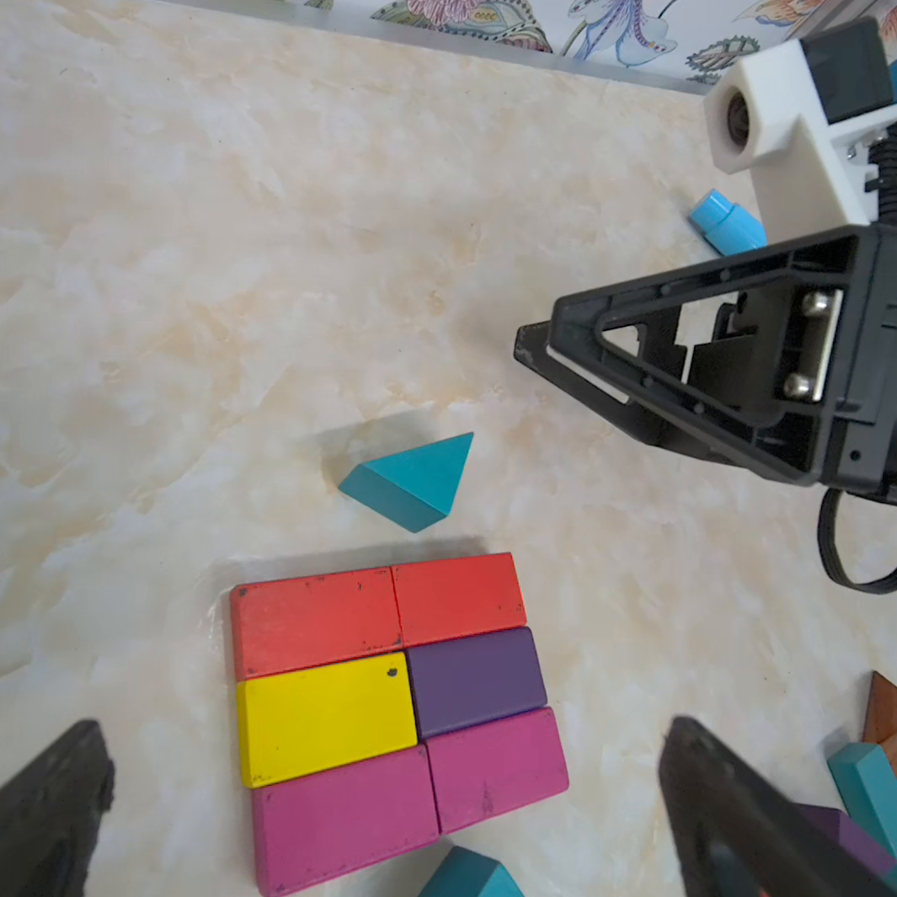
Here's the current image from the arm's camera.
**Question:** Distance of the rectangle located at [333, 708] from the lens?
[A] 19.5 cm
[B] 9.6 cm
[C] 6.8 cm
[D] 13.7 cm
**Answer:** [A]

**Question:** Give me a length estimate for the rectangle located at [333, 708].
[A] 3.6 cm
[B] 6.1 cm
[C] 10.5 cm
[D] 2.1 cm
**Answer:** [B]

